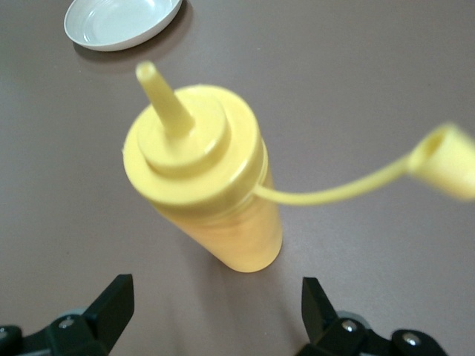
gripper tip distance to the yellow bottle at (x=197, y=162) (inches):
3
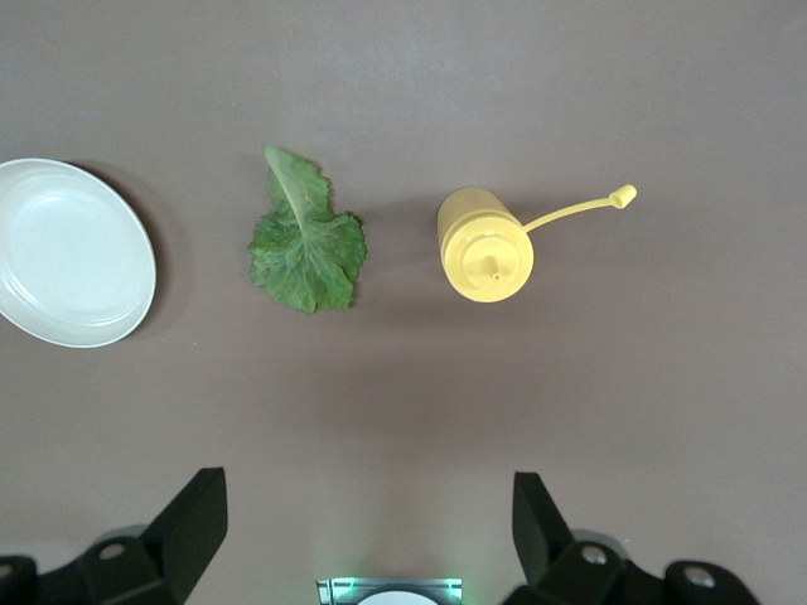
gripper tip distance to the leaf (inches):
14
